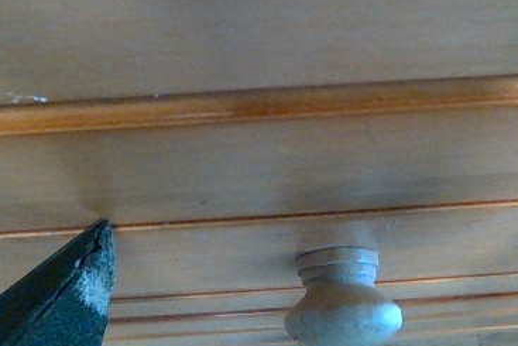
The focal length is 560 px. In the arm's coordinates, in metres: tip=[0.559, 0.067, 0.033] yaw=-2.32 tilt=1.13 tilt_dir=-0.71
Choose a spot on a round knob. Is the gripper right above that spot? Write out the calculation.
Round knob: pixel (343, 315)
Spot straight below the gripper: (327, 228)
Offset right in the image: about 0.003 m
Offset up in the image: about -0.009 m
Image right, in the arm's axes = (cos(yaw), sin(yaw)) = (cos(-2.32), sin(-2.32)) = (-0.681, -0.732)
Image up, in the arm's axes = (-sin(yaw), cos(yaw)) = (0.732, -0.681)
Move = offset right * image right + offset up * image up = 0.003 * (-0.681, -0.732) + (-0.009) * (0.732, -0.681) = (-0.009, 0.004) m
Goal = tip + move = (0.559, 0.067) + (-0.009, 0.004) = (0.550, 0.071) m
Distance to move = sqrt((-0.009)^2 + 0.004^2) = 0.010 m
Lined up (within 0.02 m)? 0.010 < 0.02, so yes
